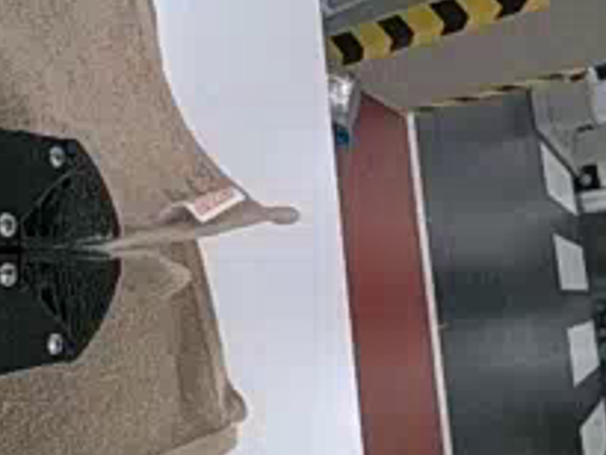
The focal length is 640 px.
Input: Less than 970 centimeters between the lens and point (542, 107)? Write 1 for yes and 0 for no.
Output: 1
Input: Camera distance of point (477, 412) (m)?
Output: The depth is 3.411 meters.
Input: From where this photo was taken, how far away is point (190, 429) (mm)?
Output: Around 323 millimeters.
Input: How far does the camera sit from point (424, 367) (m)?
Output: The camera is 2.902 meters from point (424, 367).
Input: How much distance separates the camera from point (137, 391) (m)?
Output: Estimated at 0.295 meters.
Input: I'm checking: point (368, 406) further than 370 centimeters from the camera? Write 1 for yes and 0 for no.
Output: 0
